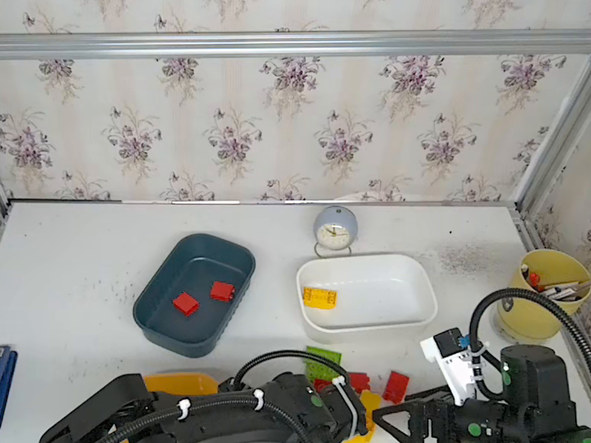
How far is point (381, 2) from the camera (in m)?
0.98
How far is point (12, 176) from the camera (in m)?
1.22
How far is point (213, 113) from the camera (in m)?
1.15
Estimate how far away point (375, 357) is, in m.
0.98
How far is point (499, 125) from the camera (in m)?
1.16
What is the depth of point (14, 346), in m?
0.99
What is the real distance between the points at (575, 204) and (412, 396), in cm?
63.5
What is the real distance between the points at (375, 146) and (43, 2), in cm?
70.5
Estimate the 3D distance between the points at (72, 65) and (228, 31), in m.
0.31
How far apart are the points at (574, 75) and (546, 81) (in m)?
0.05
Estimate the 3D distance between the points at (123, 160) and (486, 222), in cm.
81.0
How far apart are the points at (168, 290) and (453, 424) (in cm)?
57.5
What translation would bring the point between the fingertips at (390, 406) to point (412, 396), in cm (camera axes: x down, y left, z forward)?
-0.7, -3.8, 2.8
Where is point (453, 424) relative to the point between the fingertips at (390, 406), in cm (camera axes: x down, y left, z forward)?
-0.2, -5.4, -8.9
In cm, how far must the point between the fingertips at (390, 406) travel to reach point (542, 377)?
22.2
